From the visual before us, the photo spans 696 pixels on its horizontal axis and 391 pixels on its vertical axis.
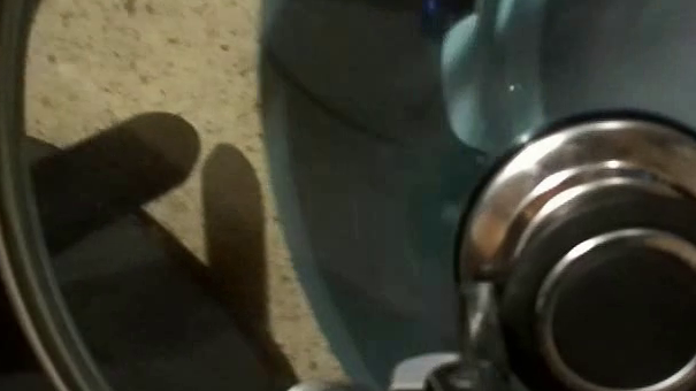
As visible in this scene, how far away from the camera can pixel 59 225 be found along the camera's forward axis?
331mm

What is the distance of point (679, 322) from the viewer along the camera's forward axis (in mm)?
142

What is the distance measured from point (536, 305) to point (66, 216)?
233 mm

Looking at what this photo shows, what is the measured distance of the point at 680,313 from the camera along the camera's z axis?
5.58 inches

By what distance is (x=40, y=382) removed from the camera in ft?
1.10

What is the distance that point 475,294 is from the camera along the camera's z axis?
157mm

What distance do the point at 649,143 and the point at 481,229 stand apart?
0.119ft

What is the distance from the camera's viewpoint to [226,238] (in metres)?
0.43

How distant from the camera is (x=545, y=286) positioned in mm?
145

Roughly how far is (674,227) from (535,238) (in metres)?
0.02

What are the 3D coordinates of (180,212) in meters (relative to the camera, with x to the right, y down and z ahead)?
(-0.082, 0.009, 0.438)

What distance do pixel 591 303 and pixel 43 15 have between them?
1.213 feet

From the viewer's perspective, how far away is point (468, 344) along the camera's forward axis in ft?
0.47

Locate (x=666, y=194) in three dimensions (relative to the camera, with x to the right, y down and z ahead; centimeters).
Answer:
(5.6, 0.0, 14.4)

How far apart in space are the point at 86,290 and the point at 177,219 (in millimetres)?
70

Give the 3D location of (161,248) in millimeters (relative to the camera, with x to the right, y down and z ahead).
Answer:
(-90, 27, 429)

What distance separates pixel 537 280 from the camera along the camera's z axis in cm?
14.5
